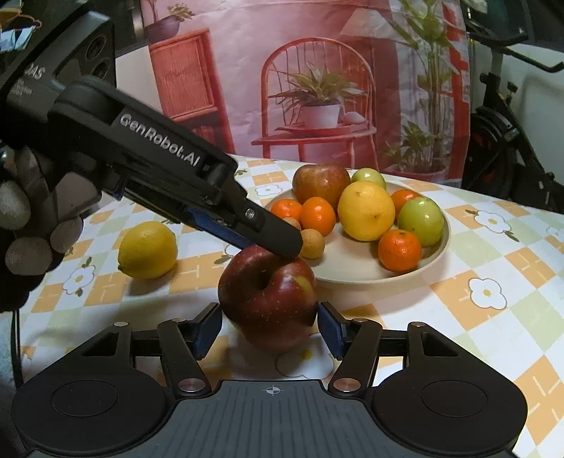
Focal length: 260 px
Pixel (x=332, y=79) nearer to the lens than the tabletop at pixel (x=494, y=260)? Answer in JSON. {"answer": false}
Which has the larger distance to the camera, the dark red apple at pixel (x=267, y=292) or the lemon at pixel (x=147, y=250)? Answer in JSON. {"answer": "lemon"}
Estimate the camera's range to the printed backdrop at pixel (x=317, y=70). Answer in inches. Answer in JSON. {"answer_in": 28.7}
